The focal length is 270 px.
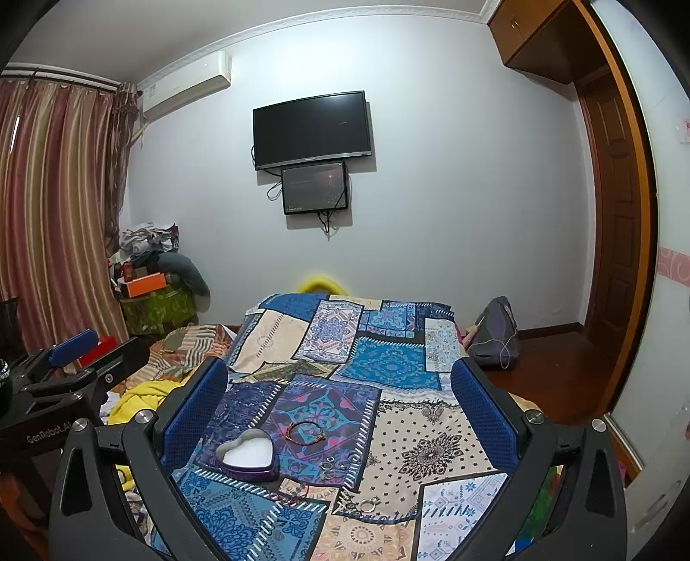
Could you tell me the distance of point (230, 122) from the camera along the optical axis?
1519 mm

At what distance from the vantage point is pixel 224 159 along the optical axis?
1595 millimetres

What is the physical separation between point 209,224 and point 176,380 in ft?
4.074

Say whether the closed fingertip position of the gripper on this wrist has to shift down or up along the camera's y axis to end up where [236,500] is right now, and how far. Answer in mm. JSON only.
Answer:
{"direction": "down", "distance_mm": 267}

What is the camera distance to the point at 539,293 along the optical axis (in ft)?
4.990

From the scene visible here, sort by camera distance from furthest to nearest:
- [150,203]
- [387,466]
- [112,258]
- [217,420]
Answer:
[150,203] → [112,258] → [217,420] → [387,466]

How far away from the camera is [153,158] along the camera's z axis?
165.5 cm

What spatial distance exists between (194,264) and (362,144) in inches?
57.54

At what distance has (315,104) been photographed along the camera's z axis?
1360 millimetres

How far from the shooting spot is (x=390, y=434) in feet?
1.333

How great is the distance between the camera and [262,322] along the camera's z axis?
891mm

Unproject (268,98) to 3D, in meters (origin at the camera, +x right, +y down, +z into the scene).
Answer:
(-0.456, -1.270, 1.442)

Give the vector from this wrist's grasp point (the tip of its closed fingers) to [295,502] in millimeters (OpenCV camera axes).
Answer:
(-58, 267, 150)

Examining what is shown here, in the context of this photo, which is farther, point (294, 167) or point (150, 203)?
point (150, 203)

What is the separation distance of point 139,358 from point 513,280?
6.358 feet

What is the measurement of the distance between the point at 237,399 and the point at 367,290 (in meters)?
1.293

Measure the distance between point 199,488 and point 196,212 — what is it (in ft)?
6.100

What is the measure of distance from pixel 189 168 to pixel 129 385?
5.215 feet

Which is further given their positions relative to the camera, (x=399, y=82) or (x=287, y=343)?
(x=399, y=82)

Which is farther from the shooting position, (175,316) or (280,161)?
(175,316)

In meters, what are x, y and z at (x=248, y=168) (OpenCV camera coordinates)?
(-0.584, -0.781, 1.593)

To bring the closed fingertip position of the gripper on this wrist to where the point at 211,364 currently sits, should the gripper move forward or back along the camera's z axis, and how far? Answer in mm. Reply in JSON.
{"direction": "back", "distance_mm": 33}

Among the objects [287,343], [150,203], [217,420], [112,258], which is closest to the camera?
[217,420]

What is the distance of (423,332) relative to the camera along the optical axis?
2.800 feet

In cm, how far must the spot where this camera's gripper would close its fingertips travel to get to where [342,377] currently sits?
51.3

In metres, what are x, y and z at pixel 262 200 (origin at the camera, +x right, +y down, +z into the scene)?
(-0.483, -0.559, 1.638)

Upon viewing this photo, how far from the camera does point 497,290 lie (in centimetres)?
157.1
